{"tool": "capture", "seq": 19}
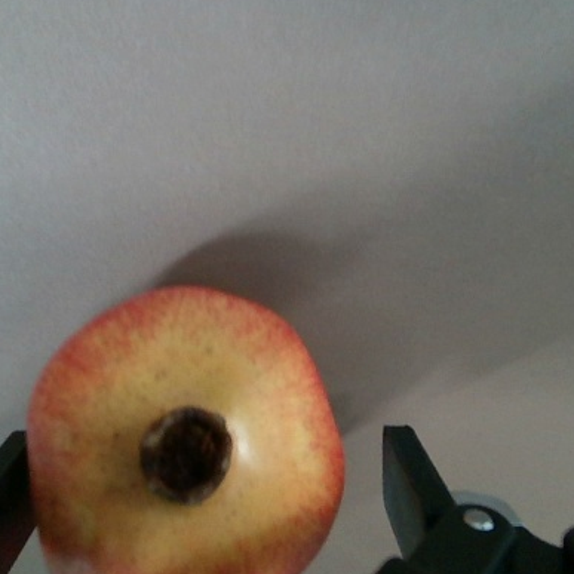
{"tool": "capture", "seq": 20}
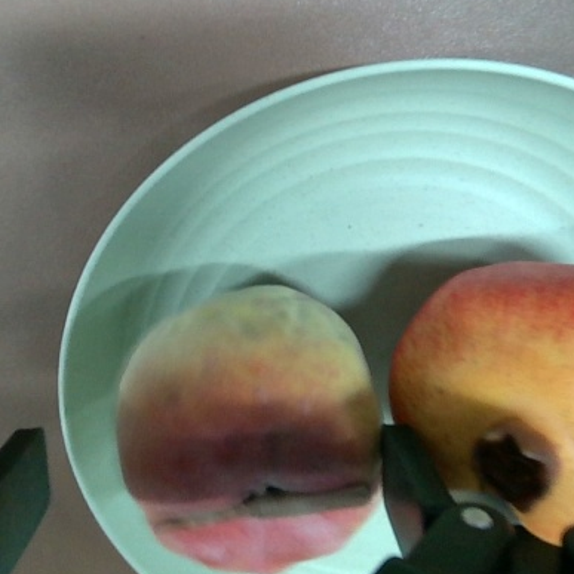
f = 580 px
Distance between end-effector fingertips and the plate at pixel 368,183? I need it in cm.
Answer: 8.9
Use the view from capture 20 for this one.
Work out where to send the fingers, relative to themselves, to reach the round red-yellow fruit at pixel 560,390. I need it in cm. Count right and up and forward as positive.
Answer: 7.8, 2.9, -3.7
